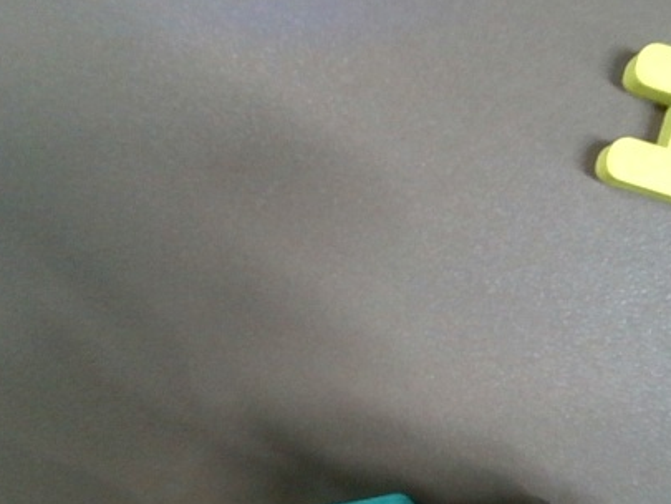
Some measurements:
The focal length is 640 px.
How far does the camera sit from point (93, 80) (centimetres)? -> 15.1 centimetres
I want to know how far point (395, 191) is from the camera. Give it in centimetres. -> 14.4 centimetres
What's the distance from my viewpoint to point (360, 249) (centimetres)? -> 14.5 centimetres
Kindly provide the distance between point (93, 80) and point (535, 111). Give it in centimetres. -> 9.8 centimetres
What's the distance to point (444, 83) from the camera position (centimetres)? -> 14.3 centimetres
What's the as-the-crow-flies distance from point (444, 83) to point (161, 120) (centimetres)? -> 6.3 centimetres
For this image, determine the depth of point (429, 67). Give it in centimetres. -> 14.3 centimetres
